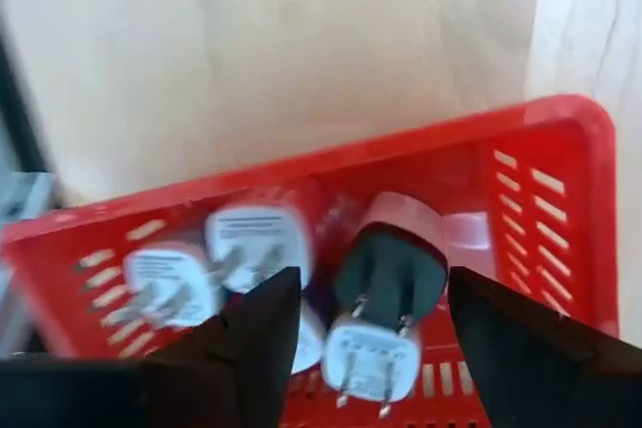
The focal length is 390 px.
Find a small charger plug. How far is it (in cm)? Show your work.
Position in the image: (371, 360)
Opposite edges: (323, 356), (416, 376)
Apparent span = sqrt((416 - 323)^2 + (376 - 356)^2) = 95 px
Physical span: about 2.9 cm
Depth = focal length * physical span / apparent span = 390 * 2.9 / 95 = 11.9 cm
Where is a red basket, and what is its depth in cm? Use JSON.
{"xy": [516, 162], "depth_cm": 9.9}
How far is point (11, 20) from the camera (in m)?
0.14
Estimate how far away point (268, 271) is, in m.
0.11
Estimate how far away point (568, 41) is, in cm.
10.8
